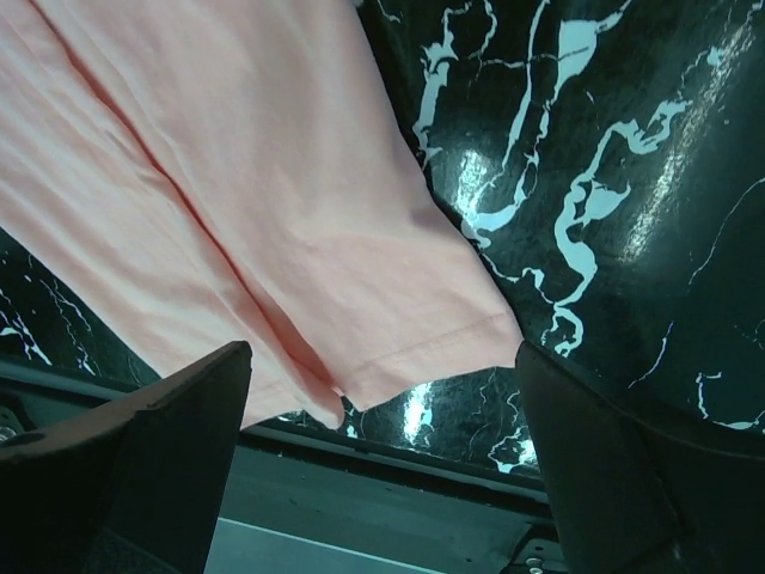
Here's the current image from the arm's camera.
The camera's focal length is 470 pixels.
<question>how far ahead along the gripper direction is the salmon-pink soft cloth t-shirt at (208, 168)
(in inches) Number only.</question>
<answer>3.9</answer>
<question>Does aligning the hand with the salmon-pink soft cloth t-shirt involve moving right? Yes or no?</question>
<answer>no</answer>
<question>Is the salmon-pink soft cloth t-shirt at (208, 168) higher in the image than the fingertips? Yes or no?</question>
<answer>yes</answer>
